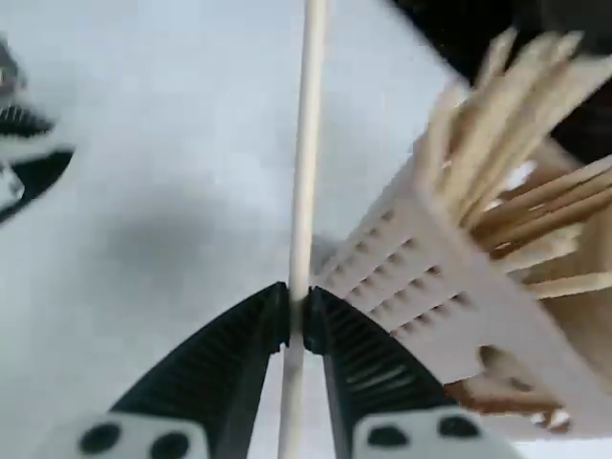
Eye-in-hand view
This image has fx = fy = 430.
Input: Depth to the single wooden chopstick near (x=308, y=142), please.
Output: 0.134 m.
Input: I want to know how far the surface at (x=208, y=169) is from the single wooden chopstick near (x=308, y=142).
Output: 0.215 m.
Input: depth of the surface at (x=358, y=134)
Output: 0.398 m.
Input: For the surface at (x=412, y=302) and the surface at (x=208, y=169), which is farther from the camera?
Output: The surface at (x=208, y=169).
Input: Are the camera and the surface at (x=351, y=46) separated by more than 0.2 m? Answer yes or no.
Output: Yes.
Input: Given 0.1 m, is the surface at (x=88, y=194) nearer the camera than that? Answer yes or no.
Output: No.
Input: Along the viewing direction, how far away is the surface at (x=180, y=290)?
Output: 0.284 m.
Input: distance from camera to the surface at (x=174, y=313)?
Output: 0.277 m.
